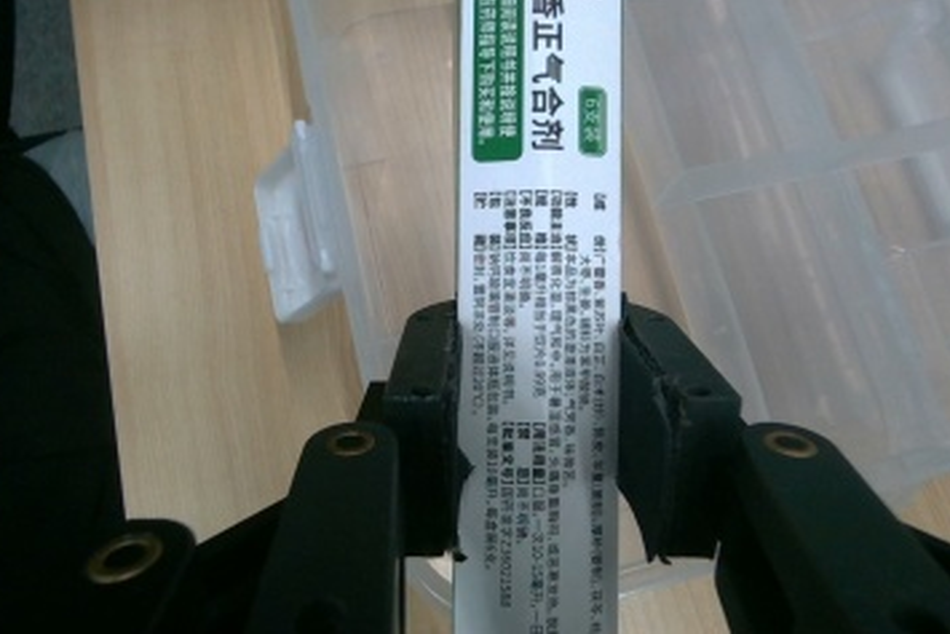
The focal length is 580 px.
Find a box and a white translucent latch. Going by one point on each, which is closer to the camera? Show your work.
Box: pixel (836, 172), depth ≈ 34.1 cm
White translucent latch: pixel (293, 266), depth ≈ 24.8 cm
Comparison: 24.8 < 34.1
Closer: white translucent latch
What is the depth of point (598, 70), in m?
0.100
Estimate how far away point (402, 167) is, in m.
0.326
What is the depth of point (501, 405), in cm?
9.5
